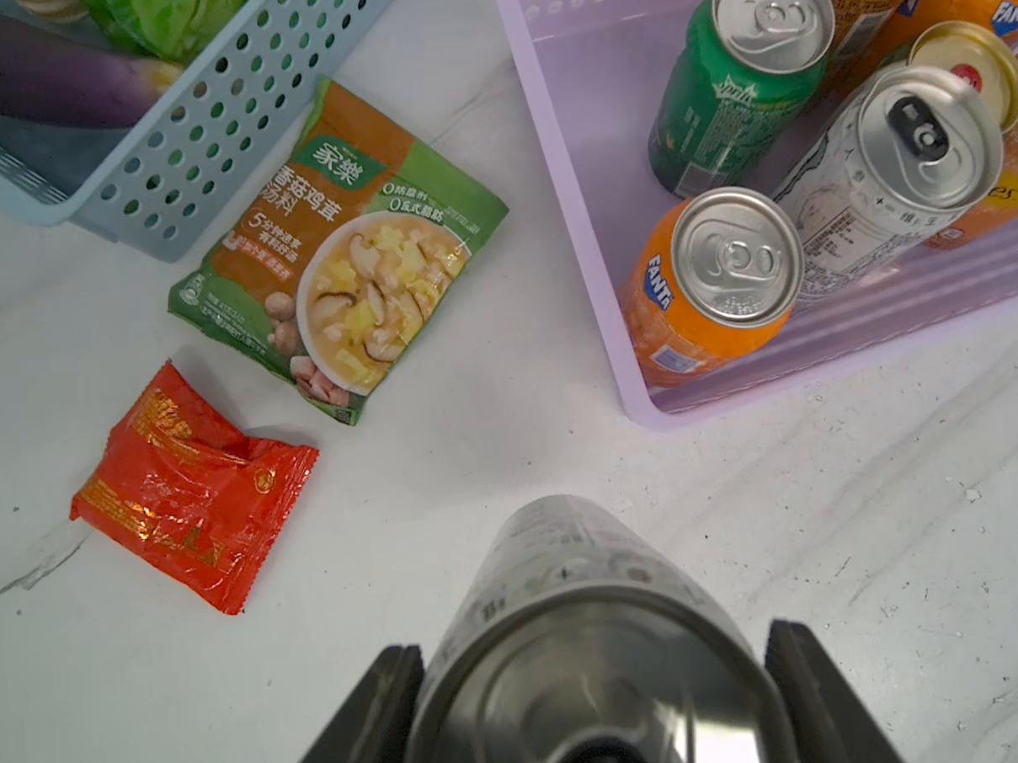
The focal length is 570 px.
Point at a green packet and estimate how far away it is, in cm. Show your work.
Position in the image: (321, 287)
Endpoints: (259, 361), (419, 141)
Apparent span = √((419 - 259)² + (361 - 141)²) = 272 px
Actual span ≈ 14.4 cm
Distance from the camera = focal length · actual span / apparent span = 570 · 14.4 / 272 = 30.2 cm
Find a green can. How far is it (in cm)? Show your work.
Position in the image: (747, 73)
Endpoints: (677, 58), (804, 103)
Apparent span = √((804 - 677)² + (103 - 58)²) = 135 px
Actual span ≈ 6.0 cm
Distance from the camera = focal length · actual span / apparent span = 570 · 6.0 / 135 = 25.3 cm
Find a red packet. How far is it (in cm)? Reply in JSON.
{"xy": [191, 491], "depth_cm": 27.7}
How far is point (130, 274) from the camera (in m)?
0.31
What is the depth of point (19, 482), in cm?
28.9
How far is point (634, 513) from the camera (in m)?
0.31
